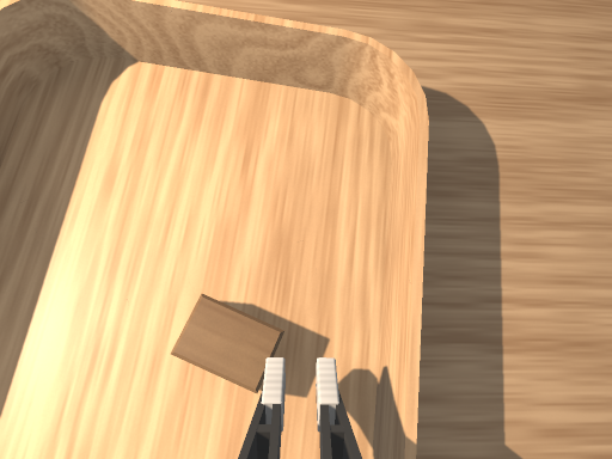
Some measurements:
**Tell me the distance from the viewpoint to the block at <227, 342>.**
15.4 cm

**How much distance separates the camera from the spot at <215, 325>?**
15.6 cm

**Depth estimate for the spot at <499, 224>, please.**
20.4 cm

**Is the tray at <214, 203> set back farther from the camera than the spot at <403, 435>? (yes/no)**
Yes

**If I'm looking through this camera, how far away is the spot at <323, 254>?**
18.8 cm

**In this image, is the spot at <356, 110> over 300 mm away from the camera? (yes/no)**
No

